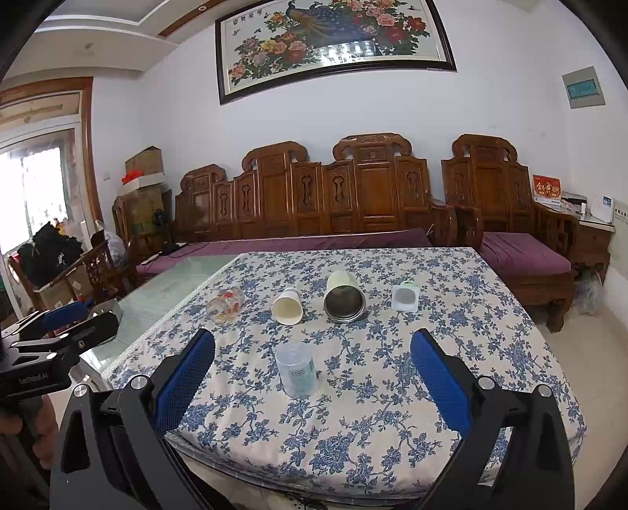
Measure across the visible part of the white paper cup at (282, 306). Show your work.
Real span ≈ 6.8 cm
Edge pixels: (271, 306), (302, 306)
Apparent span = 302 - 271 = 31 px
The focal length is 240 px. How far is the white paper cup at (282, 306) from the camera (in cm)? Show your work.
Depth = focal length · real span / apparent span = 240 · 6.8 / 31 = 52.6 cm
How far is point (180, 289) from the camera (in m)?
0.802
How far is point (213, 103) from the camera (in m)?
1.588
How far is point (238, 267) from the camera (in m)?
0.901
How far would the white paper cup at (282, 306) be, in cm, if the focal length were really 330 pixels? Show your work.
Depth = focal length · real span / apparent span = 330 · 6.8 / 31 = 72.4 cm
